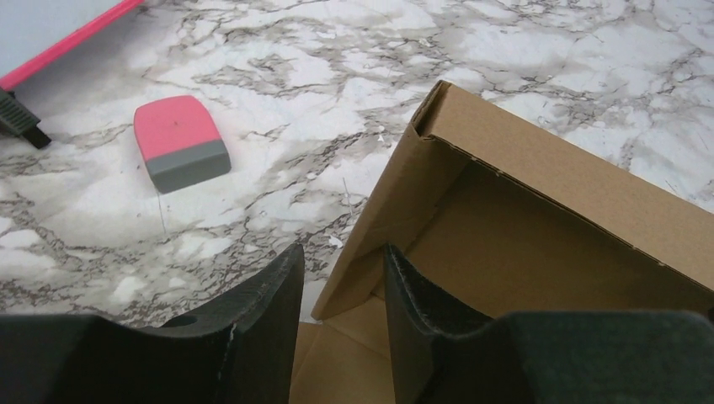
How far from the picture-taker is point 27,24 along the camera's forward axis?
196 mm

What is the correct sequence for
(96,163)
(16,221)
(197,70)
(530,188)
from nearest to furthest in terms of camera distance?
(530,188) → (16,221) → (96,163) → (197,70)

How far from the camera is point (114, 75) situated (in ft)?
0.789

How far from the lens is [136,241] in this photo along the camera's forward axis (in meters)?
0.197

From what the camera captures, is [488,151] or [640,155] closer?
[488,151]

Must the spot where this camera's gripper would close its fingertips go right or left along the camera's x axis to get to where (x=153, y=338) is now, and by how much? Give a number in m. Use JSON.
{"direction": "left", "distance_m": 0.017}

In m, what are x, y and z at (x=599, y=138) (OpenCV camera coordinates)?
(0.203, -0.058, 0.308)

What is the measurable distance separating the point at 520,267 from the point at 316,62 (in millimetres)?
210

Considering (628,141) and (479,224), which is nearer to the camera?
(479,224)

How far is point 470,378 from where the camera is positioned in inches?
1.81

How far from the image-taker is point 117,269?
188 mm

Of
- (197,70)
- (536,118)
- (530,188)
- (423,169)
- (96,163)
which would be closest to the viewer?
(530,188)

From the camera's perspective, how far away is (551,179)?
0.099 meters

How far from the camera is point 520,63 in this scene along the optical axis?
0.332m

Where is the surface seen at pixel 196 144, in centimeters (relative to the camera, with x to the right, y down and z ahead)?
(-9.2, -3.5, 20.5)

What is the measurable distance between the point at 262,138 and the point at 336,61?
9.4 cm

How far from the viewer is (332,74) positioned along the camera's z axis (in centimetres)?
28.0

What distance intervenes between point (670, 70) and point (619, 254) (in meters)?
0.357

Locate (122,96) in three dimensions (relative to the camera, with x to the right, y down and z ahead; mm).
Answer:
(-155, -71, 235)

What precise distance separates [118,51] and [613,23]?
47.9 cm

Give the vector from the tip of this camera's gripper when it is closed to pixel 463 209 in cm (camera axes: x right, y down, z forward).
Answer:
(5.4, -1.7, 1.6)

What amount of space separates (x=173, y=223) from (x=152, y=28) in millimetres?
160

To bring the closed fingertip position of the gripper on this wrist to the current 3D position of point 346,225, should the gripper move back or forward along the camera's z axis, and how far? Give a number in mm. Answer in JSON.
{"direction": "forward", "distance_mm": 76}

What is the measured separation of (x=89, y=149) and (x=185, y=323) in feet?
0.656

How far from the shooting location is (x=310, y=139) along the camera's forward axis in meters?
0.249

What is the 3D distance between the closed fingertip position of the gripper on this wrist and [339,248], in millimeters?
70

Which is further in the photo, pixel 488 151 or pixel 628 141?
pixel 628 141
